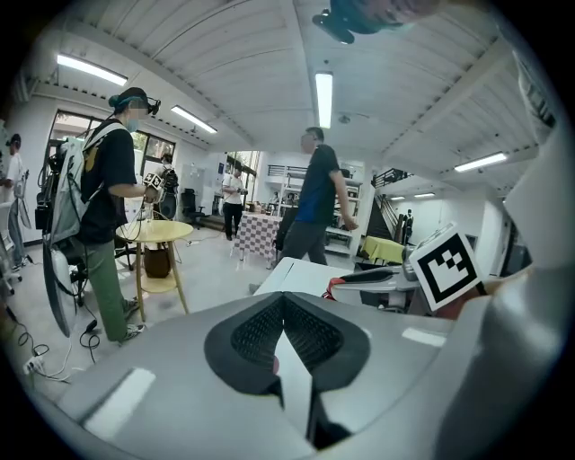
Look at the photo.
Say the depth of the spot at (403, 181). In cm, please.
Approximately 404.1 cm.
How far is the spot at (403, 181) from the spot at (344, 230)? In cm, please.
Approximately 338.0 cm.
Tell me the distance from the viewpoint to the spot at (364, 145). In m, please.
Approximately 2.921 m.
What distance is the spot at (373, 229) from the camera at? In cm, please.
Approximately 502.8 cm.
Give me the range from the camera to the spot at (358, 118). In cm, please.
Approximately 196.2 cm.
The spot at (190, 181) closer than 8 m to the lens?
Yes.
